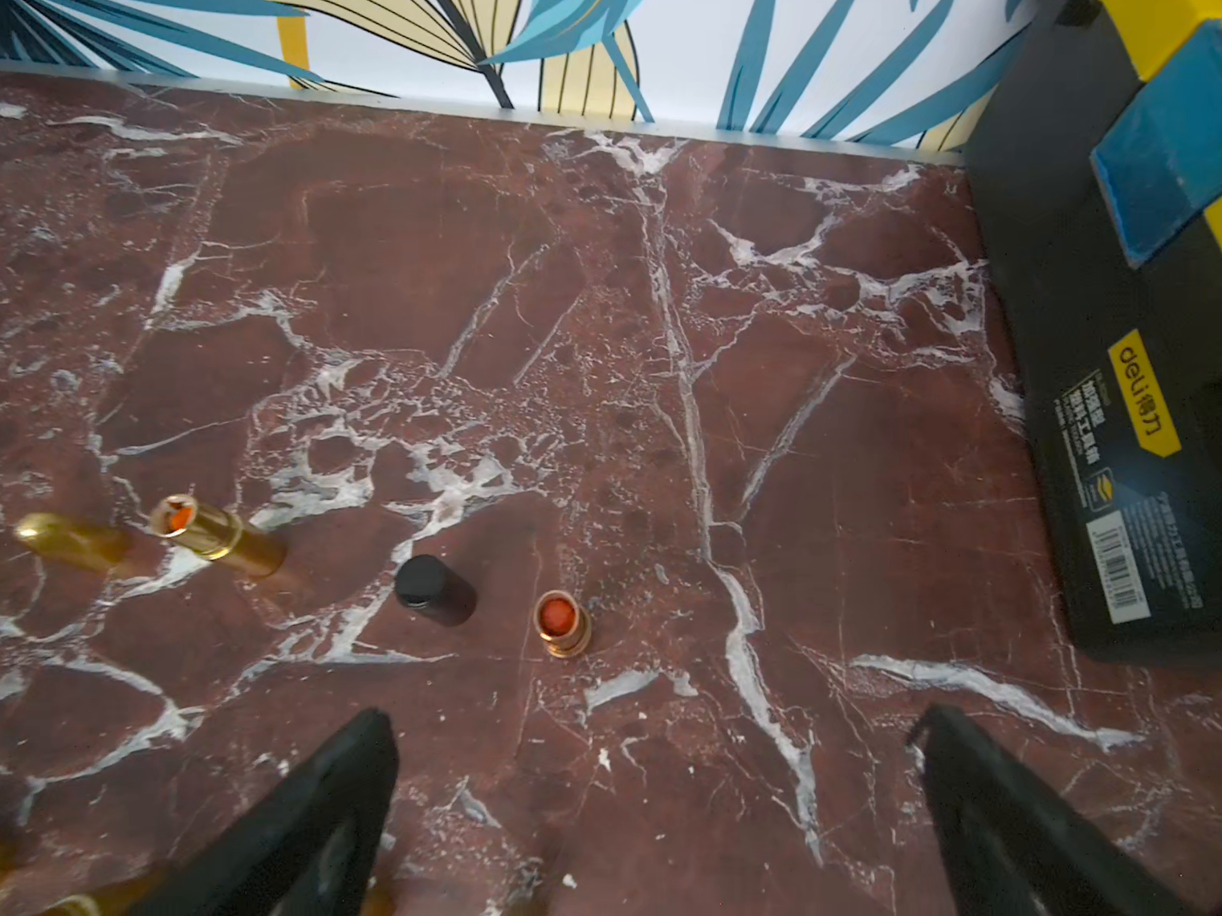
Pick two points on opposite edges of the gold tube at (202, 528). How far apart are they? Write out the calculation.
Real span ≈ 5.6 cm
Opposite edges: (156, 506), (280, 565)
Span in the image = √((280 − 156)² + (565 − 506)²) = 137 px
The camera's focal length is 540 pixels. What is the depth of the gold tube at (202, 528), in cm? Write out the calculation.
Distance from the camera = focal length × real span ÷ span in the image = 540 × 5.6 ÷ 137 = 22.1 cm
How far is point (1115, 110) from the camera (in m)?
0.243
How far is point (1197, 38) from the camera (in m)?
0.204
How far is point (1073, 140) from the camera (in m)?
0.270
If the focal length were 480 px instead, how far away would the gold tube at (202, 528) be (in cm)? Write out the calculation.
Distance from the camera = focal length × real span ÷ span in the image = 480 × 5.6 ÷ 137 = 19.6 cm
